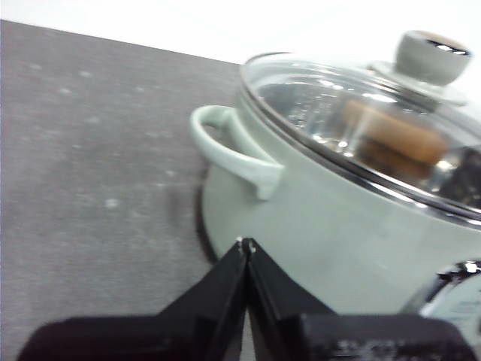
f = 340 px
1. How far is it, along the gripper's heading, from the fingertips to the lid near (411, 146)?
Approximately 7.4 inches.
2. What's the left-right separation from the fingertips to the lid near (411, 146)?
Right: 5.9 inches.
